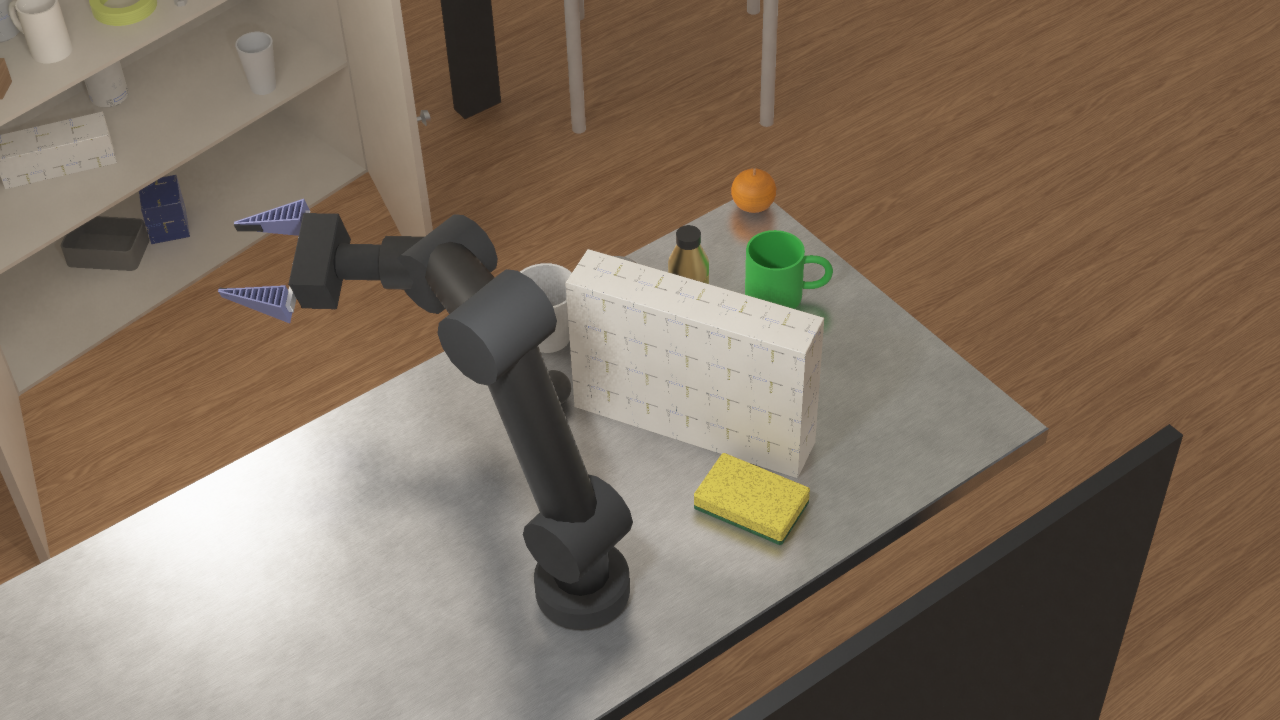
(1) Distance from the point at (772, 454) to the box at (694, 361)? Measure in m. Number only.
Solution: 0.15
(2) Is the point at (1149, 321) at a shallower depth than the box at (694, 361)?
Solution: nope
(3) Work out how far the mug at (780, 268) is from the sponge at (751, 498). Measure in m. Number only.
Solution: 0.33
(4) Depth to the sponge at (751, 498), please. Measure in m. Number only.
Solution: 2.05
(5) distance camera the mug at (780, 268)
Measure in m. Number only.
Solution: 2.23
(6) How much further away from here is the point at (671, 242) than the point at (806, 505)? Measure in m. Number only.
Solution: 0.31
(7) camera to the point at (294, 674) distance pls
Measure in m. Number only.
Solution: 1.94
